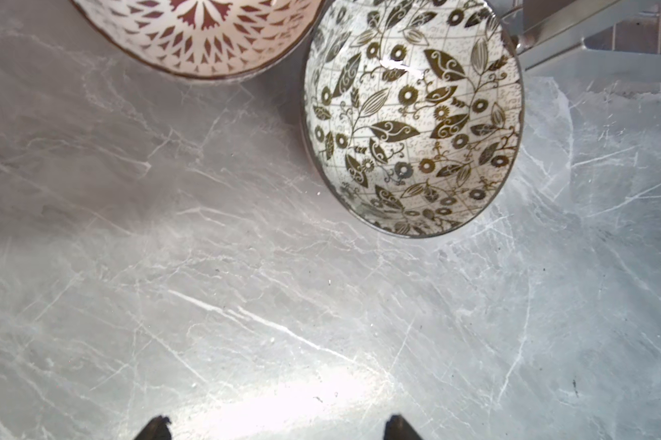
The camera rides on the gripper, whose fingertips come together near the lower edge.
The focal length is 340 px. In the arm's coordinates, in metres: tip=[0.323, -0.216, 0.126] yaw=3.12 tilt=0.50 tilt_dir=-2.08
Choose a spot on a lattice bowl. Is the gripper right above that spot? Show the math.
Lattice bowl: pixel (193, 2)
Going straight down, the gripper lands at: (234, 327)
Gap right in the image ≈ -0.022 m
Gap up in the image ≈ 0.164 m
Image right, in the arm's axes = (cos(yaw), sin(yaw)) = (cos(3.12), sin(3.12)) = (-1.000, 0.022)
Image up, in the arm's axes = (-sin(yaw), cos(yaw)) = (-0.022, -1.000)
Move = gap right * image right + gap up * image up = -0.022 * (-1.000, 0.022) + 0.164 * (-0.022, -1.000) = (0.018, -0.164) m
New position = tip + move = (0.323, -0.216) + (0.018, -0.164) = (0.341, -0.380) m
Length of the move = sqrt(0.018^2 + (-0.164)^2) = 0.165 m
Lined up (within 0.02 m)? 0.165 >= 0.02, so no
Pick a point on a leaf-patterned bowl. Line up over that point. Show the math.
Leaf-patterned bowl: pixel (414, 97)
Going straight down, the gripper lands at: (234, 327)
Gap right in the image ≈ 0.108 m
Gap up in the image ≈ 0.129 m
Image right, in the arm's axes = (cos(yaw), sin(yaw)) = (cos(3.12), sin(3.12)) = (-1.000, 0.022)
Image up, in the arm's axes = (-sin(yaw), cos(yaw)) = (-0.022, -1.000)
Move = gap right * image right + gap up * image up = 0.108 * (-1.000, 0.022) + 0.129 * (-0.022, -1.000) = (-0.111, -0.127) m
New position = tip + move = (0.323, -0.216) + (-0.111, -0.127) = (0.212, -0.343) m
Length of the move = sqrt((-0.111)^2 + (-0.127)^2) = 0.169 m
Lined up already (within 0.02 m)? 0.169 >= 0.02, so no
